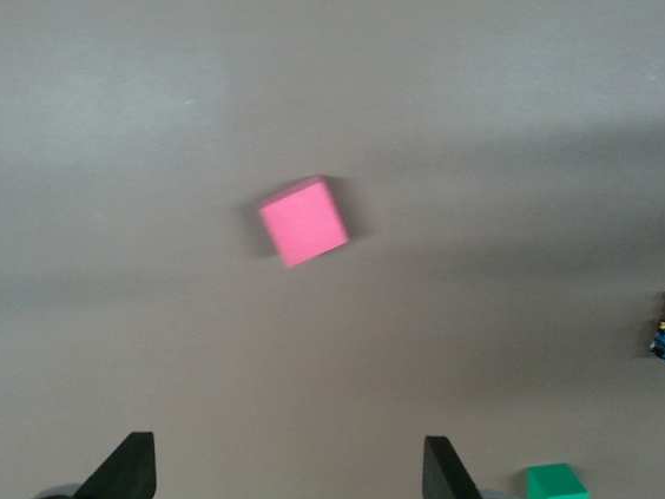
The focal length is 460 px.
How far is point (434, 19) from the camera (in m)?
0.40
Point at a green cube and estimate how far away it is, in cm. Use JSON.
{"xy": [557, 494], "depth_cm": 53.2}
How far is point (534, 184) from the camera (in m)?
0.45
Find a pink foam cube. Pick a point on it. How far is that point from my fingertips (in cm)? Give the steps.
Where the fingertips would meet: at (289, 461), depth ≈ 16.4 cm
Pink foam cube: at (300, 217), depth ≈ 40.0 cm
Forward = object depth − fingertip depth = 40.0 − 16.4 = 23.6 cm
Right of the fingertips ≈ -0.6 cm
Down from the fingertips ≈ -12.4 cm
Straight-line distance = √(forward² + right² + down²) = √(23.6² + (-0.6)² + (-12.4)²) = 26.7 cm
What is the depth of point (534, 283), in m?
0.49
